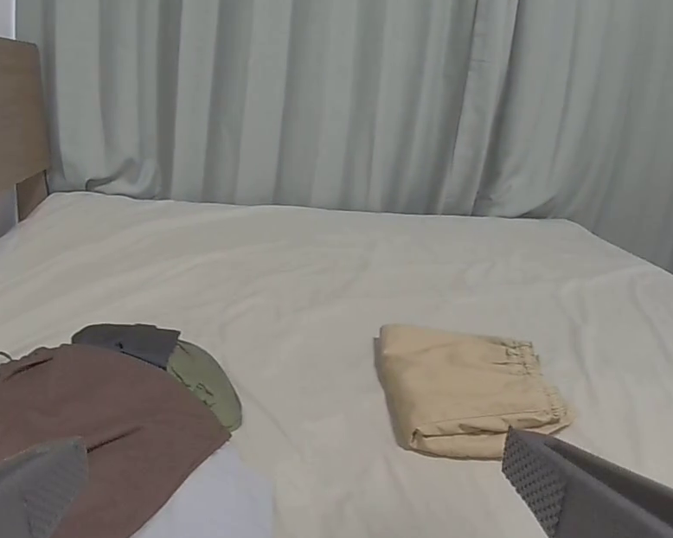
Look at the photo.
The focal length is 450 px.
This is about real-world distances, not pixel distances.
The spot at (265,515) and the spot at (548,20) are 1719 mm apart.
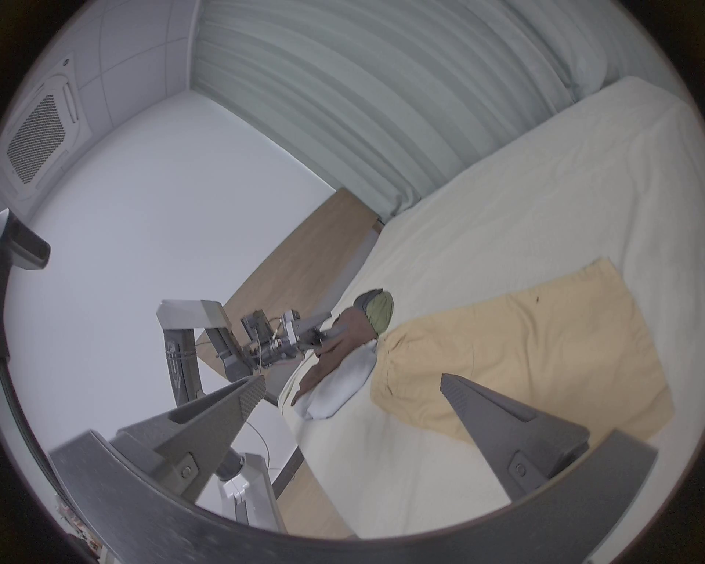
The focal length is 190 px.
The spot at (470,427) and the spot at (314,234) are 1256 mm apart.
